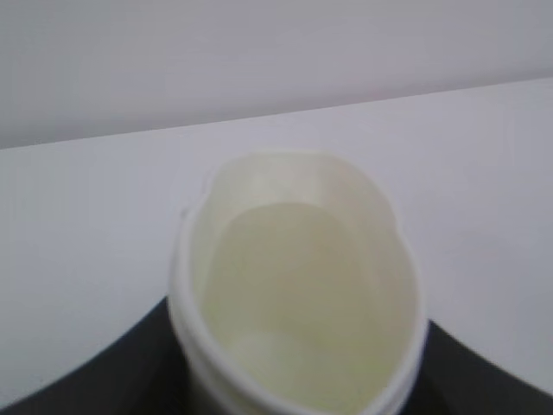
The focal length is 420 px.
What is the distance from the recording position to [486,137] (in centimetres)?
33.4

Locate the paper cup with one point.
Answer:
(298, 295)

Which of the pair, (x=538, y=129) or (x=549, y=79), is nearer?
(x=538, y=129)

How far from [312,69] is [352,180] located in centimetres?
13.1

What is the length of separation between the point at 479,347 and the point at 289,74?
249mm

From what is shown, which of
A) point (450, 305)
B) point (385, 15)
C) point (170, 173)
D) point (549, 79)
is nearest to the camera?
point (450, 305)

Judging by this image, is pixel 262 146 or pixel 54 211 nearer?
pixel 54 211

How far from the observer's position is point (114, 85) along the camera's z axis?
0.30 metres

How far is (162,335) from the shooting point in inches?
3.36

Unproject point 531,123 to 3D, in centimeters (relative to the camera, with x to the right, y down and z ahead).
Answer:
(21.6, -5.9, 36.2)

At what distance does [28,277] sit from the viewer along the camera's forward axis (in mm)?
192

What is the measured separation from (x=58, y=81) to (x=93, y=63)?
26mm

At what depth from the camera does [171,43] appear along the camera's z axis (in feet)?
0.98

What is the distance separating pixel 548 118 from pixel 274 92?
0.24 m

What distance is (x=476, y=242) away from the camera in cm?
22.8

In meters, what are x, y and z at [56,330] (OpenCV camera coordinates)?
(-0.087, 0.054, 0.169)

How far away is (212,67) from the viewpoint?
32.1cm

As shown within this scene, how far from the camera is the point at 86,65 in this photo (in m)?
0.29
